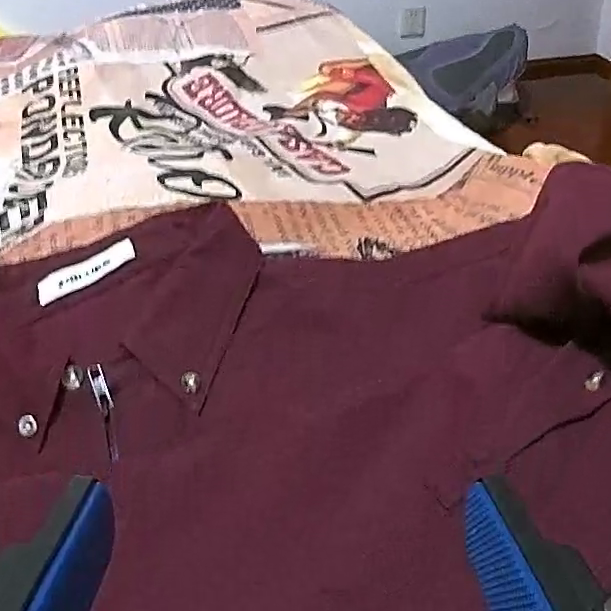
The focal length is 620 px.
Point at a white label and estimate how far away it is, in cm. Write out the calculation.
Pixel: (63, 283)
Edges: (38, 295), (134, 249)
Apparent size = √((134 − 38)² + (295 − 249)²) = 106 px
Real size ≈ 6.3 cm
Distance from the camera = focal length × real size ÷ apparent size = 620 × 6.3 ÷ 106 = 36.8 cm
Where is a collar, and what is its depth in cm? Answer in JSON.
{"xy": [174, 310], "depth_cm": 32.5}
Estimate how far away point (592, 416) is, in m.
0.228
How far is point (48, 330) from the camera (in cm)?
31.8
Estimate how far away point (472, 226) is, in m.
0.417
